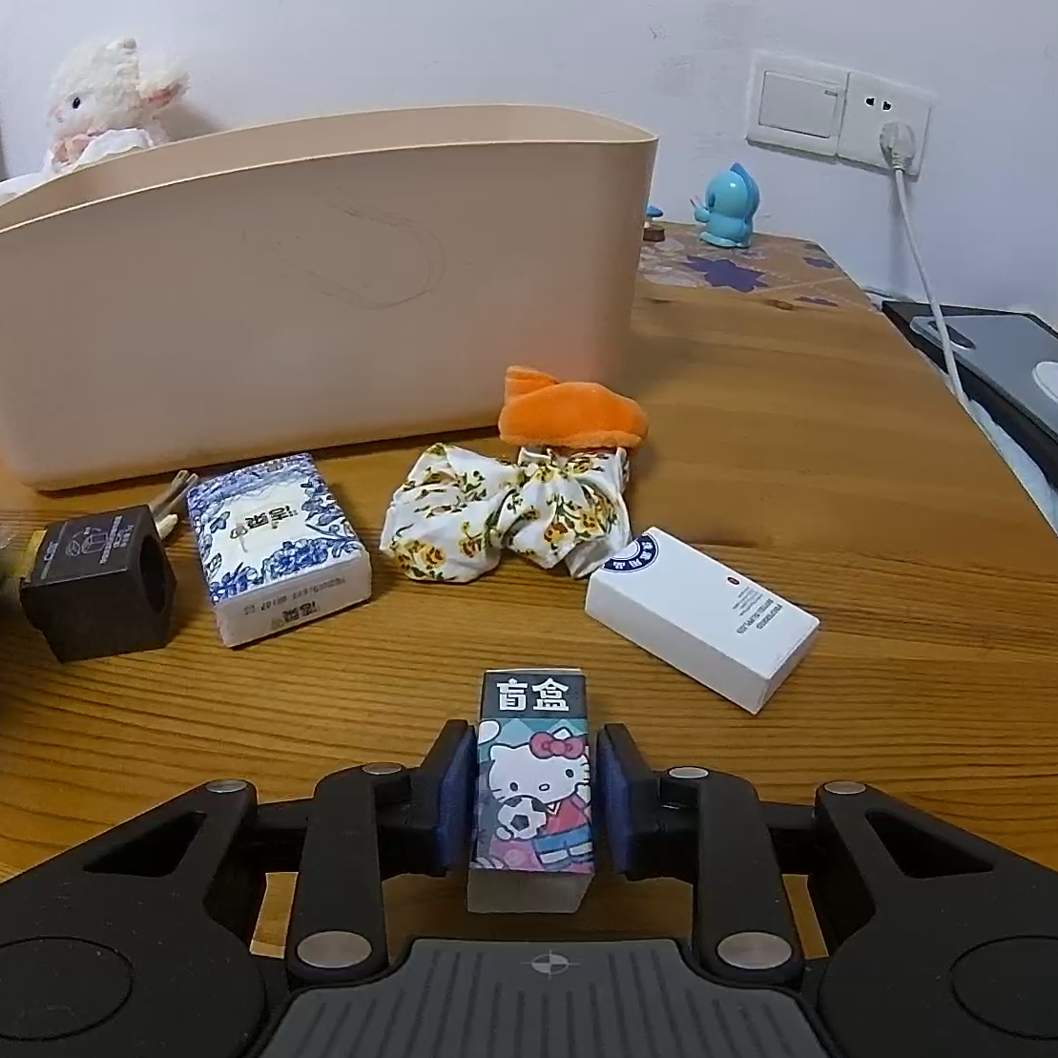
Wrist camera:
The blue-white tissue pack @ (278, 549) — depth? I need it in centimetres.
around 18.6 centimetres
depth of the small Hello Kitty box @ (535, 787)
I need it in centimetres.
around 12.0 centimetres
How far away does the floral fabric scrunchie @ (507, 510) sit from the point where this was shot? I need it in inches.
around 8.0 inches
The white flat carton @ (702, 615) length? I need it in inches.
around 2.3 inches
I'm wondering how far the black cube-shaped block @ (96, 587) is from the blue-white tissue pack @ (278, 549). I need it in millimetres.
around 54 millimetres
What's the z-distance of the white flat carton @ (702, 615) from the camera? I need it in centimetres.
around 18.5 centimetres
